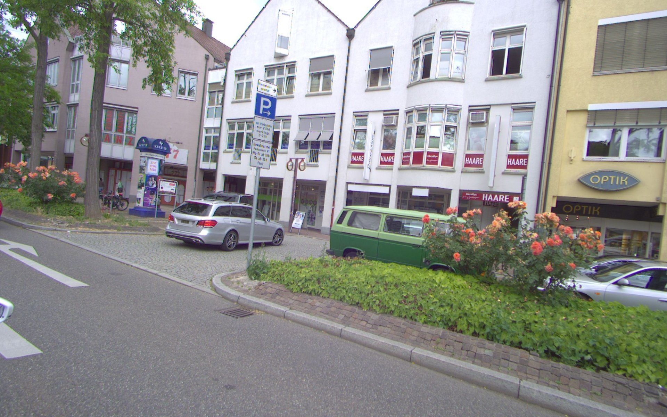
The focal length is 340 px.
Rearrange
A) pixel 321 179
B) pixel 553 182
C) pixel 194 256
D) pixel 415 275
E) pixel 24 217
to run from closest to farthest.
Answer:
pixel 415 275, pixel 194 256, pixel 24 217, pixel 553 182, pixel 321 179

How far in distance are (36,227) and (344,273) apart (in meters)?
9.72

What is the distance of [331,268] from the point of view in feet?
21.2

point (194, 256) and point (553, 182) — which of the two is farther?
point (553, 182)

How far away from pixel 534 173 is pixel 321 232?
11166mm

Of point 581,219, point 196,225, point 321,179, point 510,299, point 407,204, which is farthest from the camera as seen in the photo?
point 407,204

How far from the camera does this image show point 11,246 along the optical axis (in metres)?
7.41

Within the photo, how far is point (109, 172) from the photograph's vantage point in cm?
2986

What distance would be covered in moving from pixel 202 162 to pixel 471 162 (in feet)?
67.8

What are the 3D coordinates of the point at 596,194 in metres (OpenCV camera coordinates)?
(10.54, -0.93, 13.82)

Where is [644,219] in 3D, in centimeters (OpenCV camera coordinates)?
(1337, 7, 1479)

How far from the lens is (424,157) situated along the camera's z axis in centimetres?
1697

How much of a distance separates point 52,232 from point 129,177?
22.2 meters

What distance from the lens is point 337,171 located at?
19.7 metres

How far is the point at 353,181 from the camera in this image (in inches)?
764

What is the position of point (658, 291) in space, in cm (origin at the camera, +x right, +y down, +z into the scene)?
(628, 138, 666)

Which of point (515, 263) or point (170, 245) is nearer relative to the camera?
point (515, 263)

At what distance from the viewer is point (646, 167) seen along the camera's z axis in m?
13.1

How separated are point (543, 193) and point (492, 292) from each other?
11.6 metres

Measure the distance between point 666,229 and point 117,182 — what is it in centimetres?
3525

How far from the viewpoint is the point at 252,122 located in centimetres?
608

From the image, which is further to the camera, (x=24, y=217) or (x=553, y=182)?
(x=553, y=182)

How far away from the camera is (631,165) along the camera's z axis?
524 inches
